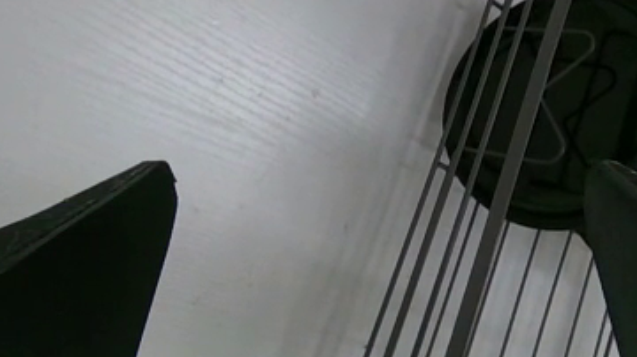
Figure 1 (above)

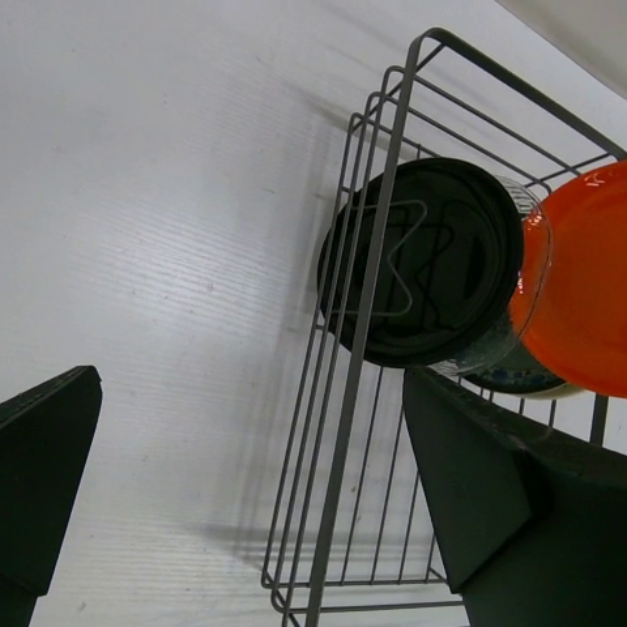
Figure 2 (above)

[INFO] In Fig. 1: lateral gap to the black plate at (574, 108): right 10.3 cm
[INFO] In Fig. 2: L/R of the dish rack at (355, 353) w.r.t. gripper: right
